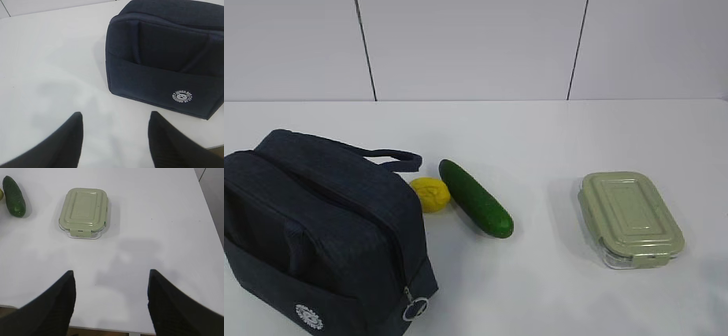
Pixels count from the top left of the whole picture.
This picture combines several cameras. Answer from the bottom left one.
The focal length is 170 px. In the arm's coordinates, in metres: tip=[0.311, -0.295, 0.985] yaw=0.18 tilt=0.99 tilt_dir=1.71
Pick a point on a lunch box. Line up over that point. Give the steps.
Lunch box: at (83, 212)
Where the gripper would land: (102, 326)
Gap right in the picture ≈ -0.047 m
Gap up in the picture ≈ 0.231 m
Picture right, in the arm's axes = (cos(yaw), sin(yaw)) = (cos(0.18), sin(0.18)) = (0.984, 0.179)
Picture up, in the arm's axes = (-sin(yaw), cos(yaw)) = (-0.179, 0.984)
Move = gap right × picture right + gap up × picture up = -0.047 × (0.984, 0.179) + 0.231 × (-0.179, 0.984) = (-0.088, 0.219) m
Target = tip + move = (0.311, -0.295) + (-0.088, 0.219) = (0.223, -0.076) m
Length of the move = √((-0.088)² + 0.219²) = 0.236 m
Lined up before the move (within 0.02 m)? 0.236 ≥ 0.02, so no
